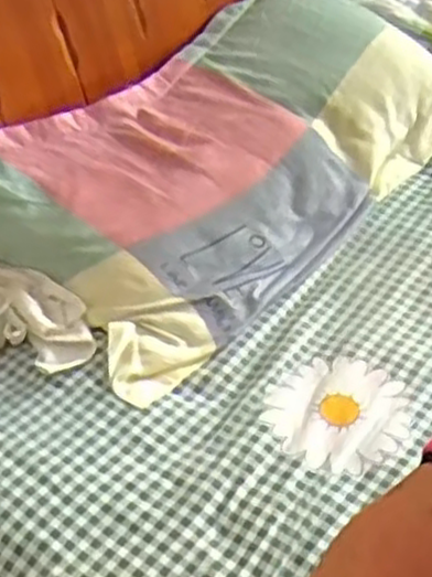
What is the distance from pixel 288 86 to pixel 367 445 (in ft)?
1.755

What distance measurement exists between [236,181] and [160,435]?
13.64 inches

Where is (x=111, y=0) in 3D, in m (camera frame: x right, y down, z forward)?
(-0.135, -0.376, 1.118)

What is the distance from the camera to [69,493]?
77.3cm

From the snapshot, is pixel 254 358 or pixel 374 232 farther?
pixel 374 232

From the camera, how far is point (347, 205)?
3.478 ft

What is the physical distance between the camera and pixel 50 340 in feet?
3.052

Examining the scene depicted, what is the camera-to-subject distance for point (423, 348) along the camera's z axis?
0.859m

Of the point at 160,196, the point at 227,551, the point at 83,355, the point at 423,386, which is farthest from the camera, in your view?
the point at 160,196

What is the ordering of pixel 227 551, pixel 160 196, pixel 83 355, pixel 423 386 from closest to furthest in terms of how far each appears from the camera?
pixel 227 551 → pixel 423 386 → pixel 83 355 → pixel 160 196

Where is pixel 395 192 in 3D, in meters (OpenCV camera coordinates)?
(0.231, -0.124, 1.070)

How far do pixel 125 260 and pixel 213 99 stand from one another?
279 millimetres

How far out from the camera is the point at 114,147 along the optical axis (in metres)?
1.052

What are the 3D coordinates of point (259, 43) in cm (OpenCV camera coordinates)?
(6.1, -33.8, 116.5)

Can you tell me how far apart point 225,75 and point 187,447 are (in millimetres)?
545

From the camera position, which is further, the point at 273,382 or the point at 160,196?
the point at 160,196

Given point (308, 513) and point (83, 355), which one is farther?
point (83, 355)

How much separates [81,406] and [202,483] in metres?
0.166

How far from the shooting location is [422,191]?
1.072 metres

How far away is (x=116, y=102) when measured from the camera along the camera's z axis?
1076 mm

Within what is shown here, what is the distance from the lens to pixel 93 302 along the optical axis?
3.103 ft

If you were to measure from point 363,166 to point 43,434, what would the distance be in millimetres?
536

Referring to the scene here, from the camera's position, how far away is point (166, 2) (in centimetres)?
120.2
